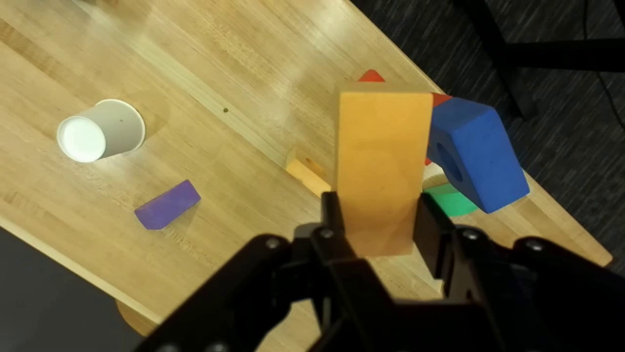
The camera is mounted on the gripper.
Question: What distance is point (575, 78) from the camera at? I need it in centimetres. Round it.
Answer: 145cm

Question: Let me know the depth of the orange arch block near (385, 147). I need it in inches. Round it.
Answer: 6in

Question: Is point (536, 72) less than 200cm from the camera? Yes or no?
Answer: yes

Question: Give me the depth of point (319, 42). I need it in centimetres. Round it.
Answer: 49cm

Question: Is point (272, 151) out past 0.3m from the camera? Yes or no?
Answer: yes

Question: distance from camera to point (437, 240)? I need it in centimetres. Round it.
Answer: 14cm

